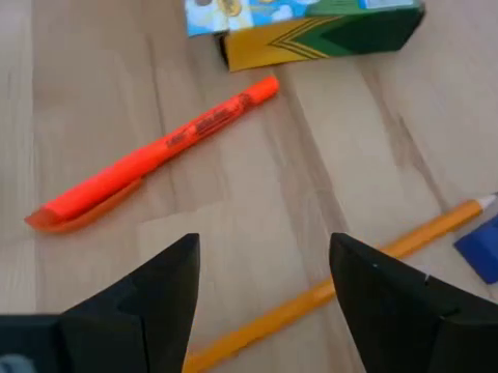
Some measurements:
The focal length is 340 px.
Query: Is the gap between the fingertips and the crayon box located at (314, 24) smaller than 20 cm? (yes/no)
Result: yes
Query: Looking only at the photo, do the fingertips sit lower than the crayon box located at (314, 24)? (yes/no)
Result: yes
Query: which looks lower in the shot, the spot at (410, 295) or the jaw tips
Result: the spot at (410, 295)
